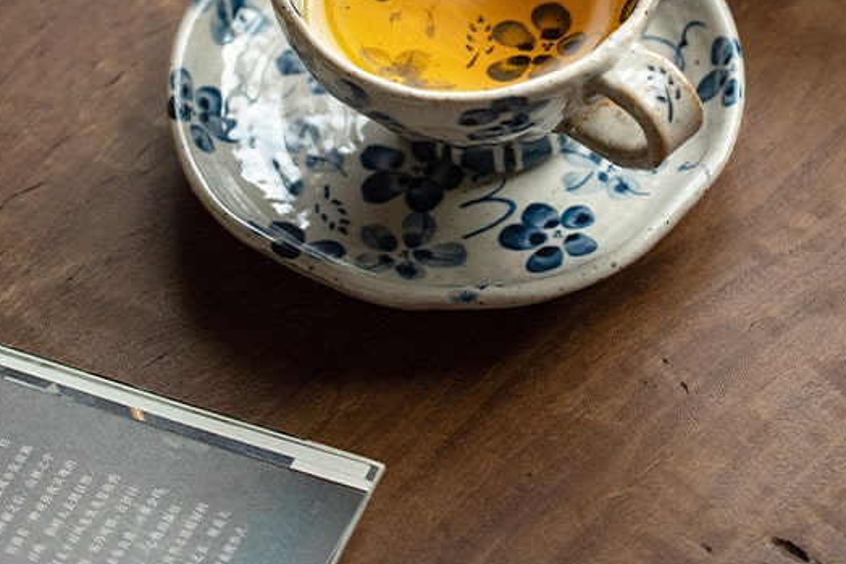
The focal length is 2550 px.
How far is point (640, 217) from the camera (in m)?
0.63
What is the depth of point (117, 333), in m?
0.64
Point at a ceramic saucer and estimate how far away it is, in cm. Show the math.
Position in the image: (402, 181)
Edges: (175, 138), (707, 186)
Size in pixels = sqrt((707 - 175)^2 + (186 - 138)^2) = 534 px
Real size ≈ 13.5 cm
Distance = focal length * real size / size in pixels = 2550 * 13.5 / 534 = 64.5 cm
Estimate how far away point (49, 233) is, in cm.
65.4
